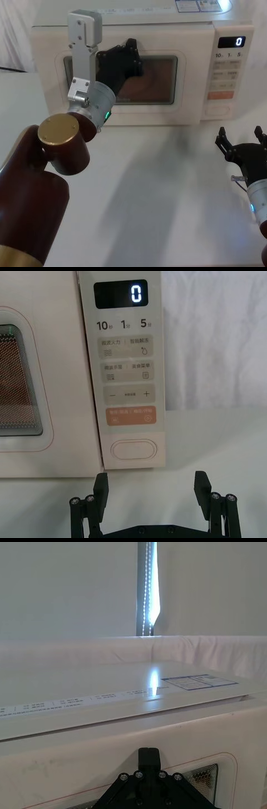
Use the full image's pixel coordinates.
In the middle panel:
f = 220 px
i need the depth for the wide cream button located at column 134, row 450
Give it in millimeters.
273
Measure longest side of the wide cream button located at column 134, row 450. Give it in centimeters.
5.5
